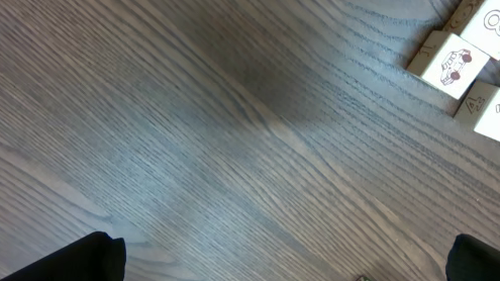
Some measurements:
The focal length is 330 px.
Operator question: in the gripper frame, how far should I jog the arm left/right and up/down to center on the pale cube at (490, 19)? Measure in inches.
Right: 4.9 inches; up: 2.0 inches
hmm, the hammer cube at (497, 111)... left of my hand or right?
Right
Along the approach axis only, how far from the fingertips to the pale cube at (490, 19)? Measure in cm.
Around 12.8 centimetres
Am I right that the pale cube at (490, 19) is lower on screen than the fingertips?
No
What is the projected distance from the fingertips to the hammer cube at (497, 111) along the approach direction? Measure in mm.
Around 122 millimetres
